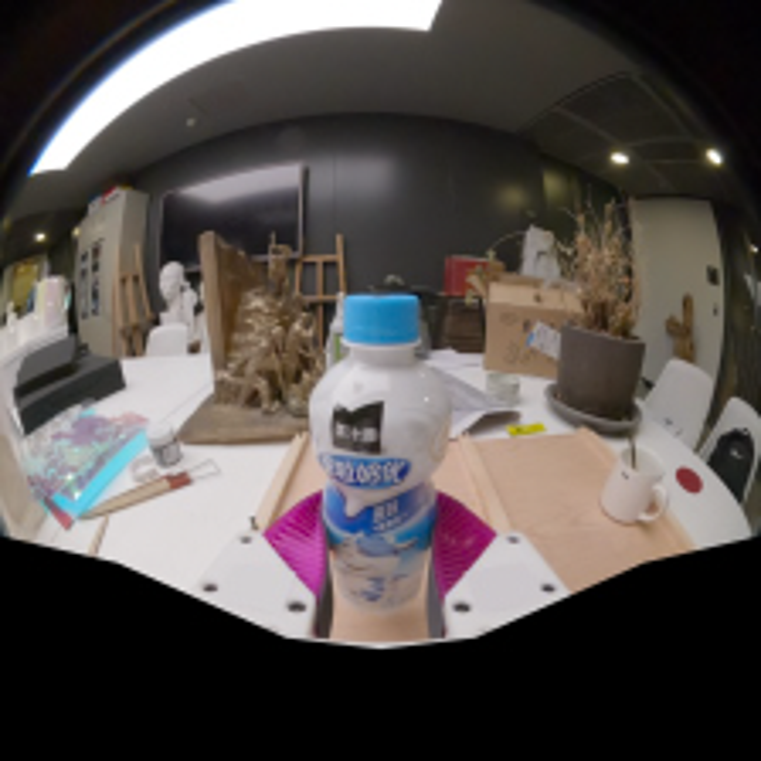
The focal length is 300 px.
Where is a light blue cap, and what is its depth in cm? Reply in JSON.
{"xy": [382, 321], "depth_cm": 9.2}
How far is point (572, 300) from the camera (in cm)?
77.1
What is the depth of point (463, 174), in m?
2.175
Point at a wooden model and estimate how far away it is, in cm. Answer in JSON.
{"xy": [246, 358], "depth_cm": 54.4}
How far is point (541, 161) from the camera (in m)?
2.252
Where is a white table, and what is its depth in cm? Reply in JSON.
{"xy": [205, 545], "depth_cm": 25.6}
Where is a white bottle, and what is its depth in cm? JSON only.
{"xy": [378, 460], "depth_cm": 9.3}
